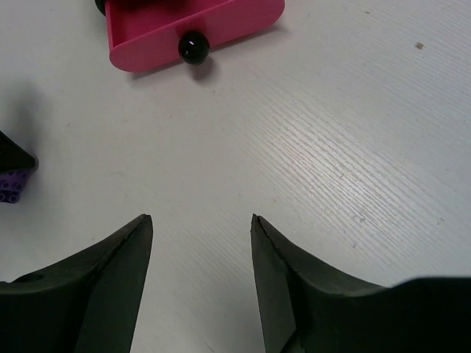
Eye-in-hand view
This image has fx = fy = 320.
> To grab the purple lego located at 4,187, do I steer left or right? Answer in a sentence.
The purple lego located at 4,187 is positioned to the gripper's left.
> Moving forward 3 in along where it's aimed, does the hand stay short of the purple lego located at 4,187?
yes
